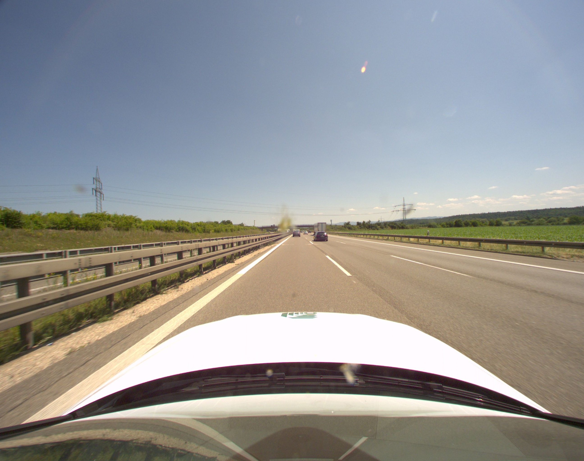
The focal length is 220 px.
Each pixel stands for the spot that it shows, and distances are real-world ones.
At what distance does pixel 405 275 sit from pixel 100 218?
44729 millimetres

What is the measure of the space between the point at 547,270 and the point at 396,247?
35.6 feet

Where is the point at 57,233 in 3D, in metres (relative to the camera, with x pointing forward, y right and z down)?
(27.91, -30.47, 0.47)

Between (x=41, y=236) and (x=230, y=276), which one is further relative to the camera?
(x=41, y=236)

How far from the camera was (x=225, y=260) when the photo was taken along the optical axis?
1103cm

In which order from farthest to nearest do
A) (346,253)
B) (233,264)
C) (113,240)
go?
(113,240) > (346,253) > (233,264)

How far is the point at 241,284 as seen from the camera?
245 inches

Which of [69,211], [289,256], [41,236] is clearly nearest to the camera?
[289,256]

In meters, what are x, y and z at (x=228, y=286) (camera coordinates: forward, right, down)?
(6.04, -1.86, 1.56)

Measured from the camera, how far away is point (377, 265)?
30.0ft

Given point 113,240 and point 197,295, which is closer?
point 197,295

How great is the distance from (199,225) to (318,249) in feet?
221

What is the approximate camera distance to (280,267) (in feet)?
29.4

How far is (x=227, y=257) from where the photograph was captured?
11921 millimetres

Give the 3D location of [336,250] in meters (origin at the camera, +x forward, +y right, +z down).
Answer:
(16.19, 2.96, 1.56)

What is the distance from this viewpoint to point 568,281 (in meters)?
5.96

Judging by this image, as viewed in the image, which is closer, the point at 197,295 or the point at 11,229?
the point at 197,295

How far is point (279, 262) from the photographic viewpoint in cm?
1050

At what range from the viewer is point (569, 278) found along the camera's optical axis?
635cm

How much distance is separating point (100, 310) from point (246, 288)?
2903 millimetres

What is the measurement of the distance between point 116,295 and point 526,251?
1831 cm

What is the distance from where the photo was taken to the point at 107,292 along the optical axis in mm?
3861

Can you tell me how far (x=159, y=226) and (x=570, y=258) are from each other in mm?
60361
